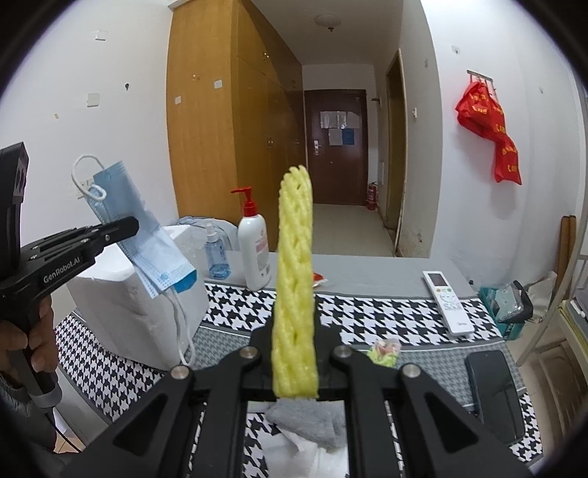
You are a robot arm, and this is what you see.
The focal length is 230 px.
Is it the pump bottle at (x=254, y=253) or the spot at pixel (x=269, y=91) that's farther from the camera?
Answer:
the spot at pixel (x=269, y=91)
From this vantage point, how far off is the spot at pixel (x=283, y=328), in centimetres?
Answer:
roughly 7.1 cm
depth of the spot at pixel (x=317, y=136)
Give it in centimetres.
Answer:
roughly 342.6 cm
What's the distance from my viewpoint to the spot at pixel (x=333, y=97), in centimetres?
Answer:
roughly 306.5 cm
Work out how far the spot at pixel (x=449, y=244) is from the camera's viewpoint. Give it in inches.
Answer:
roughly 45.7 in
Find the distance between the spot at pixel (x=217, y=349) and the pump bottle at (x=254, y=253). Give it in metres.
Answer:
roughly 0.184 m
